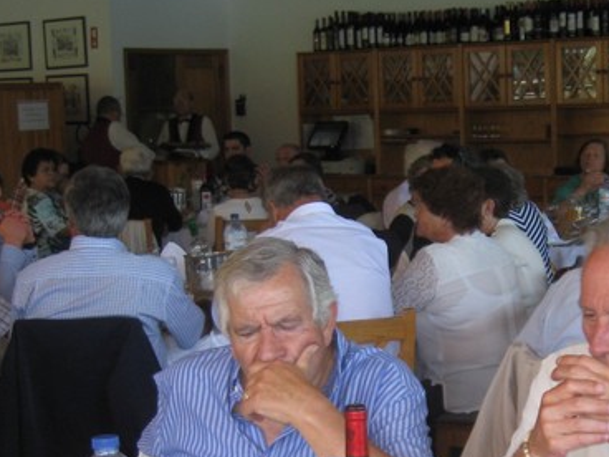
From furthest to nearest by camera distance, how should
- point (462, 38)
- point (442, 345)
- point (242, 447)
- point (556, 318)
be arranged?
point (462, 38), point (442, 345), point (556, 318), point (242, 447)

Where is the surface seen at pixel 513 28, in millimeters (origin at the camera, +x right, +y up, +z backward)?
(1780, 1690, -11852)

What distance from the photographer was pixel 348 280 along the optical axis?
5.24 meters

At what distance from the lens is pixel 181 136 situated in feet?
43.4

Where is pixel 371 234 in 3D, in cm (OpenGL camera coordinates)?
(27, -2, -550)

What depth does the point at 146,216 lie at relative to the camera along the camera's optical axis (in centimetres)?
857

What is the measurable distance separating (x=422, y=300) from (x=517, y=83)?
22.4 ft

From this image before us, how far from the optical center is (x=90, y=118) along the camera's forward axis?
13.6 metres

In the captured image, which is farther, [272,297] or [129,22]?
[129,22]

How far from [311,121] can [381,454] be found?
34.9 ft

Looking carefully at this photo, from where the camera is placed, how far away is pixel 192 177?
1037 cm

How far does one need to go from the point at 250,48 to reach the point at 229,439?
1146 centimetres

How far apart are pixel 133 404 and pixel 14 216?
2119 mm

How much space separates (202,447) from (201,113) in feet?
36.4

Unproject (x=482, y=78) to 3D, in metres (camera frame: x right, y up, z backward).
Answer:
(1.54, 1.29, -12.05)

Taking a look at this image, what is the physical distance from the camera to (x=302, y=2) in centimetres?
1365

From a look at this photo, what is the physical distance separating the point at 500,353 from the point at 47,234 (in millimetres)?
2789

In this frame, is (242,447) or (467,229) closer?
(242,447)

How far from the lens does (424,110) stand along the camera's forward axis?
12494mm

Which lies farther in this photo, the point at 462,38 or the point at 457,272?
the point at 462,38

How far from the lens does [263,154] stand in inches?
554

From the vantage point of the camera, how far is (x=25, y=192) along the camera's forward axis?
7.71 meters

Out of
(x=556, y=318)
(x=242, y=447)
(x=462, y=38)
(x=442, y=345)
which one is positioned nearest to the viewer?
(x=242, y=447)
